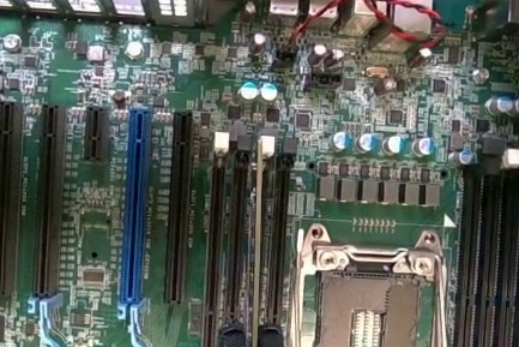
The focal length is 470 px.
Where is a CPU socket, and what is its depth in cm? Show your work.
Position in the image: (369, 313)
Edges: (291, 303), (445, 313)
Apparent span = √((445 − 291)² + (313 − 303)²) = 154 px
Actual span ≈ 7.8 cm
Distance from the camera = focal length × actual span / apparent span = 470 × 7.8 / 154 = 23.8 cm
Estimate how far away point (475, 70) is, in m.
0.232
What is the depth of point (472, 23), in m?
0.230
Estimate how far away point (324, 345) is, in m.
0.230
